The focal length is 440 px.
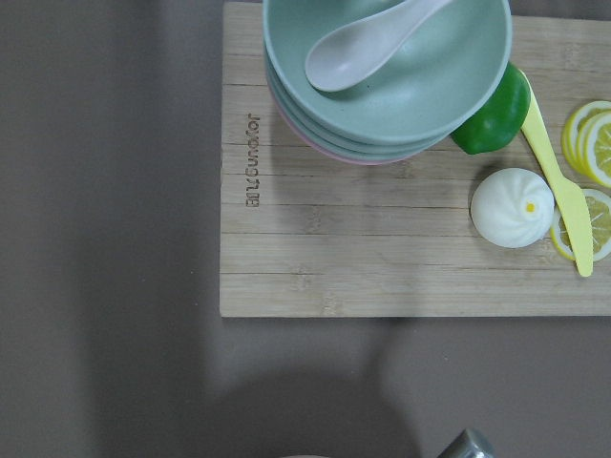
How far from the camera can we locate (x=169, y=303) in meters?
0.347

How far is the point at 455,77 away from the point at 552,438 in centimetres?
31.0

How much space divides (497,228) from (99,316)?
0.310 metres

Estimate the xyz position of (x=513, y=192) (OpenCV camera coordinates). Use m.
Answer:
(0.149, -0.026, 0.320)

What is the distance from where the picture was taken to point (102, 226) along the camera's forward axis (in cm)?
34.3

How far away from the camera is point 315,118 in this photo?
0.766 ft

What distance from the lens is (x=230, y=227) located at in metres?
0.335

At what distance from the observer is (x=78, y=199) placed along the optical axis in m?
0.342

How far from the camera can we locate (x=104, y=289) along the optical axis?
344 millimetres

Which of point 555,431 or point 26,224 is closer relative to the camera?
point 26,224

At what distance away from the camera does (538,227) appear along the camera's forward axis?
31.9cm

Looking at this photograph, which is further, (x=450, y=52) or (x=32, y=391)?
(x=32, y=391)

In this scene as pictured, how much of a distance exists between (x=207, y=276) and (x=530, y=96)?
11.37 inches

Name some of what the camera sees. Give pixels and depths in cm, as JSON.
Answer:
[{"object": "wooden board", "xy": [382, 239], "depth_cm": 34.3}]

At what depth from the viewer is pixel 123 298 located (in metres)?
0.345

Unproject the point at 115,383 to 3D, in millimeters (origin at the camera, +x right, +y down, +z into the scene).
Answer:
(-149, 122, 345)

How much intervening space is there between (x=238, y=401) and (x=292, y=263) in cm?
12.0

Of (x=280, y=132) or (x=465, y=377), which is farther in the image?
(x=465, y=377)
